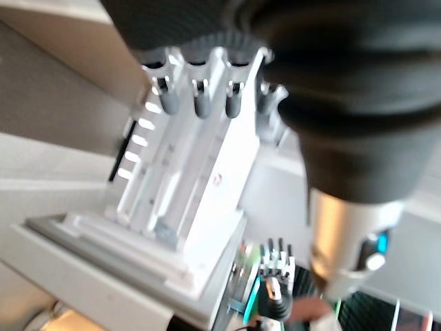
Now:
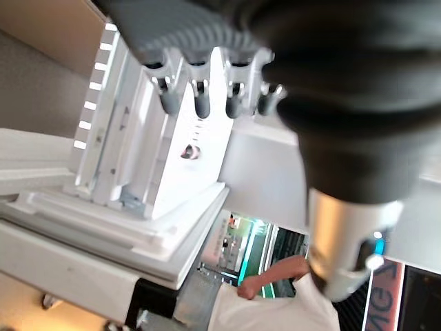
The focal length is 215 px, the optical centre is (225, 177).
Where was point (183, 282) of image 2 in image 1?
[213, 323]
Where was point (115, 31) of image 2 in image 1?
hidden
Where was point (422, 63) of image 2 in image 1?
on the gripper
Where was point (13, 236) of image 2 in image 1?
[61, 258]
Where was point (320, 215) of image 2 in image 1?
on the gripper
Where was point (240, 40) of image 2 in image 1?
on the gripper
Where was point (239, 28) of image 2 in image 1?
on the gripper
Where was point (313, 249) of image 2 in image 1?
on the gripper
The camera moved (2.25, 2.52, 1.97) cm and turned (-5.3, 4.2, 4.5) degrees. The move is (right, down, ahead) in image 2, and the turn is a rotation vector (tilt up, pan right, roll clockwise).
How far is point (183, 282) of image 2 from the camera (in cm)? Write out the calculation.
Same point in image 1: (213, 323)
Lens distortion: small
With the camera's turn undone = (213, 323) rotated by (5.3, -4.2, -4.5) degrees = (208, 297)
Disparity in x = 208 - 183 = 25 px
Pixels from centre = 208 - 225 = -17 px
Depth = (focal length * move right - pixels from centre * move ahead) / disparity = (215 * 2.25 - (-17) * 1.97) / 25 = (483.75 - (-33.49)) / 25 = 517.24 / 25 = 20.7 cm
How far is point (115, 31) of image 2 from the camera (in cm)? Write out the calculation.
Same point in image 1: hidden, so can't triangulate
Estimated depth ≈ 29.6 cm
